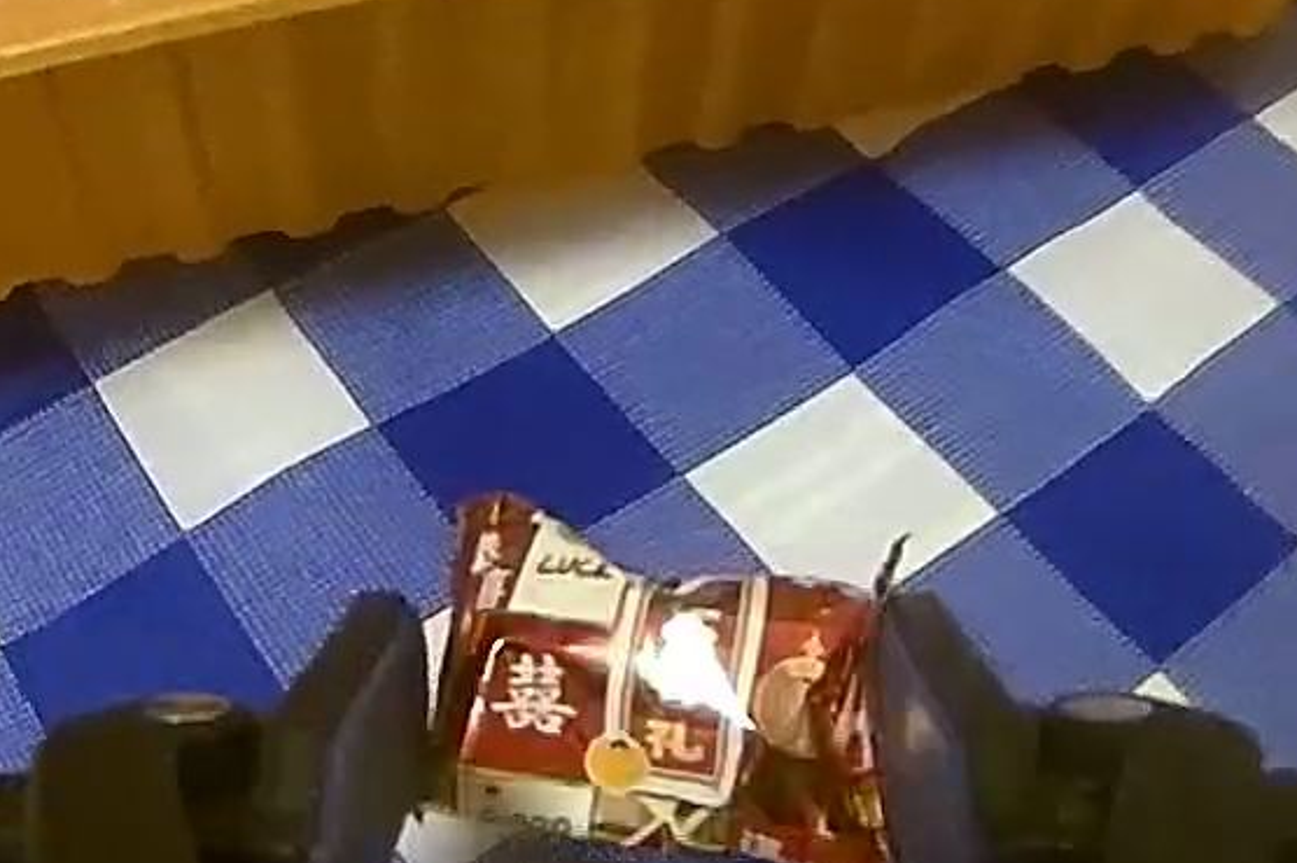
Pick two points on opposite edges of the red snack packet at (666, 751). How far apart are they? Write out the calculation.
Actual size ≈ 2.5 cm
Opposite edges: (651, 846), (695, 579)
Size in pixels = √((695 - 651)² + (846 - 579)²) = 271 px
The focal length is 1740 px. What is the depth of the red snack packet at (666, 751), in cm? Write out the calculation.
Distance from the camera = focal length · actual size / size in pixels = 1740 · 2.5 / 271 = 16.1 cm
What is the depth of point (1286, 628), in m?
0.20
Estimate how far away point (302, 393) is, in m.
0.22
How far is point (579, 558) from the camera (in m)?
0.16
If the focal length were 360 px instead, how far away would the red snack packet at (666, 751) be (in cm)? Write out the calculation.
Distance from the camera = focal length · actual size / size in pixels = 360 · 2.5 / 271 = 3.3 cm
